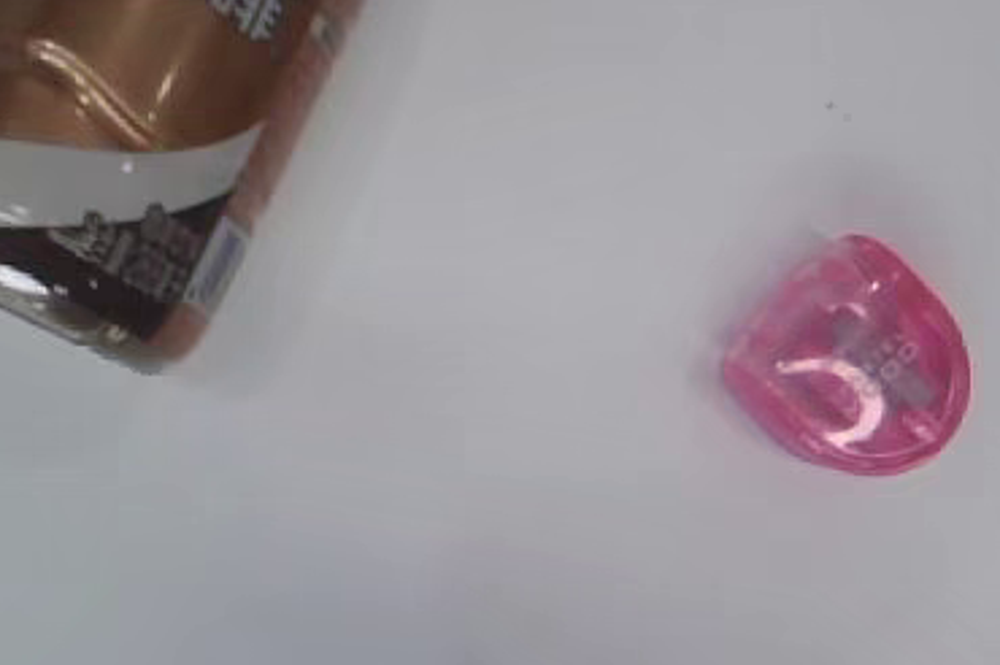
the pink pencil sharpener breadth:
42 mm
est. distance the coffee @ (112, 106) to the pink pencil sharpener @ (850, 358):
134 mm
